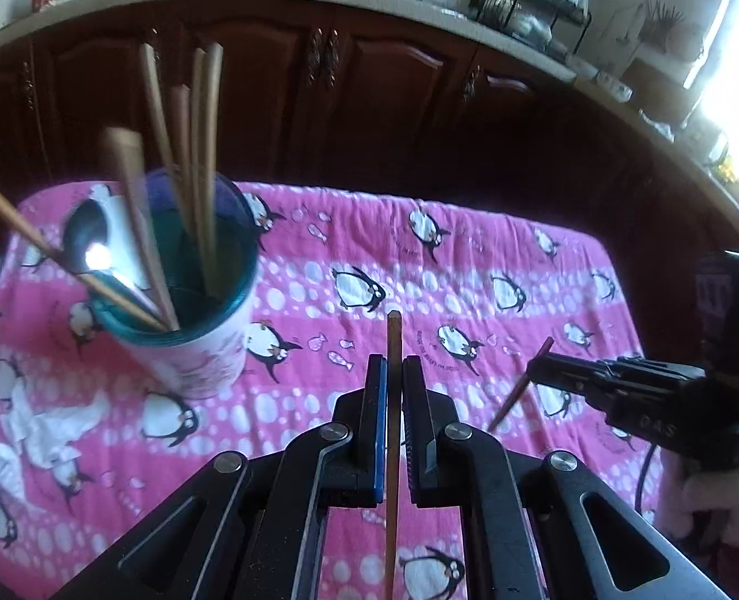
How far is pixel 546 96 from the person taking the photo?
33.85 inches

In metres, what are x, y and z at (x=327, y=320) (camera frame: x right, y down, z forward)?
(-0.041, 0.019, 0.327)

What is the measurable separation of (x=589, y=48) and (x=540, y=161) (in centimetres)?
83.4

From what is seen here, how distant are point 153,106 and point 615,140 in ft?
3.532

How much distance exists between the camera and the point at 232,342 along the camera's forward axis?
204 millimetres

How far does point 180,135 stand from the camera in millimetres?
181

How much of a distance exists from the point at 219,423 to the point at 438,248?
29.5cm

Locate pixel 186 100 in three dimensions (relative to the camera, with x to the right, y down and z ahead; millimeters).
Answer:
(-122, -128, 172)

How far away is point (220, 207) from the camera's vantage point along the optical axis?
217mm

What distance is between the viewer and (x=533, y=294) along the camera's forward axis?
0.413 meters

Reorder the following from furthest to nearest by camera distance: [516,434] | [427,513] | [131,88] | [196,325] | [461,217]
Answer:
[131,88]
[461,217]
[516,434]
[427,513]
[196,325]

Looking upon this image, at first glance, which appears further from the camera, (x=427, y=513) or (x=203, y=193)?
(x=427, y=513)

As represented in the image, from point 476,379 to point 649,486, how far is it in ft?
0.967

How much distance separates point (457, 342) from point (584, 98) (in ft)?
3.254

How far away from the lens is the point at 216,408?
0.812 feet

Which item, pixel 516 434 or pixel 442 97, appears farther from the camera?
pixel 442 97

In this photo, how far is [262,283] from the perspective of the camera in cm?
33.1

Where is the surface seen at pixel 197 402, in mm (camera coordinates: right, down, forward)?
(-141, 84, 246)

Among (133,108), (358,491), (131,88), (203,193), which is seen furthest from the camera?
(133,108)

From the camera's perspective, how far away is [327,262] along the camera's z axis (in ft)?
1.172

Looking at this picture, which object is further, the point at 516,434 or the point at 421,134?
the point at 421,134

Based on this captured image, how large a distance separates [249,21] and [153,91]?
62.9 cm

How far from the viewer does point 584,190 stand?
869 mm
